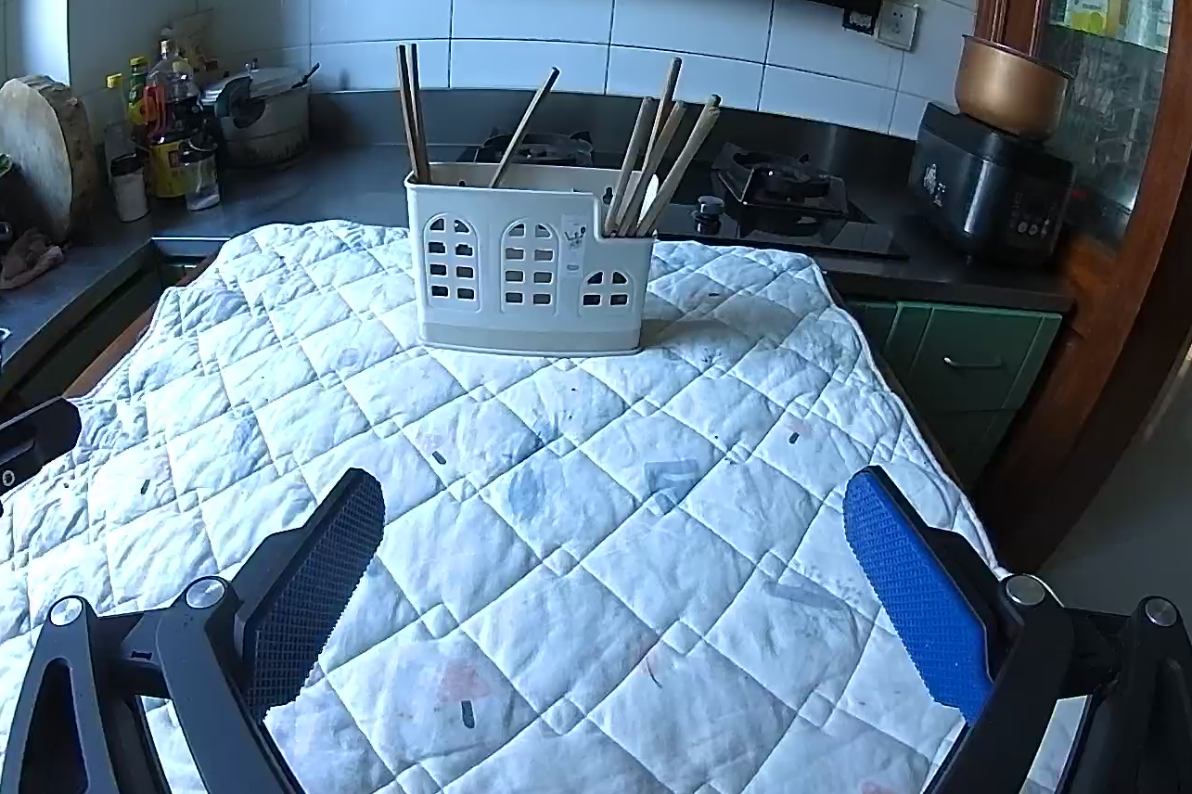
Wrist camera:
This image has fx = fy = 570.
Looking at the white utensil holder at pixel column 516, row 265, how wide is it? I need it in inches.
7.4

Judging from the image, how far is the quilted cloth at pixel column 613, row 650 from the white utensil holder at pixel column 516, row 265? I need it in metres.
0.285

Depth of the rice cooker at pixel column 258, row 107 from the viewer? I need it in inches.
34.1

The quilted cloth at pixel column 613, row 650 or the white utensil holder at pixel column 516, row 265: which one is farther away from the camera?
white utensil holder

